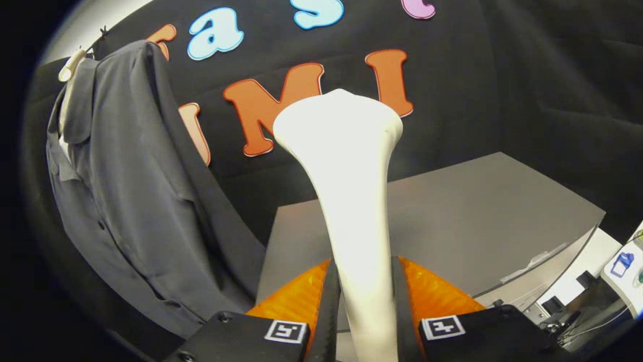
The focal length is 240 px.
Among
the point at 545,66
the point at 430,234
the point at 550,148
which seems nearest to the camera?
the point at 430,234

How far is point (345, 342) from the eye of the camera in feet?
0.675

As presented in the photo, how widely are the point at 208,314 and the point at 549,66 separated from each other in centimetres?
144.1

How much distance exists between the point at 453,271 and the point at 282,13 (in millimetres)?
1031

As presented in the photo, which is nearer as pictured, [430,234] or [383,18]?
[430,234]

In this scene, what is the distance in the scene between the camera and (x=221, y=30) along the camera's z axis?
68.3 cm

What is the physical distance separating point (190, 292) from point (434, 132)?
1.124 meters

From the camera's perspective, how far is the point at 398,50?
812 millimetres

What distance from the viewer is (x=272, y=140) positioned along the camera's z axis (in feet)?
2.952

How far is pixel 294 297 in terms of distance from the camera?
100 mm

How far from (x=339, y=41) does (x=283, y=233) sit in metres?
0.820

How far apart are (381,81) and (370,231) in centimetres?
92.7

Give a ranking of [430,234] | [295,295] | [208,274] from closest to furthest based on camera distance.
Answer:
[295,295] < [208,274] < [430,234]

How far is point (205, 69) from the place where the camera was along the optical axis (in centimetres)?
74.0

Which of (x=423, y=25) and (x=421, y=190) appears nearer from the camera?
(x=421, y=190)

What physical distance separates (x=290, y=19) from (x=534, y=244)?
40.81 inches

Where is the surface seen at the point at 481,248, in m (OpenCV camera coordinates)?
(0.205, 0.109, 0.251)

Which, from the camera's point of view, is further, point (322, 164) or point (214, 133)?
point (214, 133)

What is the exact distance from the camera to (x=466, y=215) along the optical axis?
0.317m

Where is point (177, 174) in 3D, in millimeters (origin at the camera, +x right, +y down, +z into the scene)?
(-167, -5, 236)

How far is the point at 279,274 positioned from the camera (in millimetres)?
309

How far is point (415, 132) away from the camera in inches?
39.11

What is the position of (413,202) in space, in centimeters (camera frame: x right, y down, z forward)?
(15.8, 4.5, 39.0)
